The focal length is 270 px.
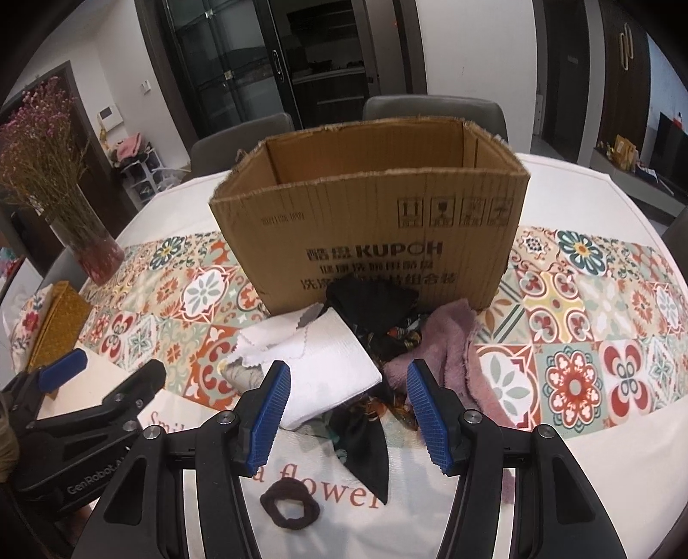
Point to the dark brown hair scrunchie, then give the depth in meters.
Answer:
[289,504], 0.169 meters

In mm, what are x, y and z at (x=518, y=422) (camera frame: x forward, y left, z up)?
(177, -148, -110)

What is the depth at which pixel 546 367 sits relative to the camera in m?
0.198

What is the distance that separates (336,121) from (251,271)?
3.451 meters

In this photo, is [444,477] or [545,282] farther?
[545,282]

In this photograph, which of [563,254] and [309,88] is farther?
[309,88]

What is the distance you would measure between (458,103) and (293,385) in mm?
697

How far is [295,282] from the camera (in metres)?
0.232

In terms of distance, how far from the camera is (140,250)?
490 millimetres

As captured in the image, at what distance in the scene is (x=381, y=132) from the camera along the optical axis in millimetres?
246

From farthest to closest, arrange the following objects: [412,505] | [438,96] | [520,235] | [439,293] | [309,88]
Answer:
1. [309,88]
2. [438,96]
3. [520,235]
4. [439,293]
5. [412,505]

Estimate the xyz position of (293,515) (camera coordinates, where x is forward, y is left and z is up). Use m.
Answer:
(0.162, 0.046, -0.184)

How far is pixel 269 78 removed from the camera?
1.103m

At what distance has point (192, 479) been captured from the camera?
18.5cm

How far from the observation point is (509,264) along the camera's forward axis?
28.0 cm

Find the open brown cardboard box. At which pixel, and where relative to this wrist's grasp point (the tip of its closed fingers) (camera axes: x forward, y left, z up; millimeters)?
(374, 232), offset (52, -17, 81)

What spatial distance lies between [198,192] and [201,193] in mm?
20

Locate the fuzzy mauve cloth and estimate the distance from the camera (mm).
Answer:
(447, 344), 213 mm

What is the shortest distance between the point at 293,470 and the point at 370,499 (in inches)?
2.73

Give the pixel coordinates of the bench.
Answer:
(572, 206)

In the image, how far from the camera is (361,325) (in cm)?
20.6
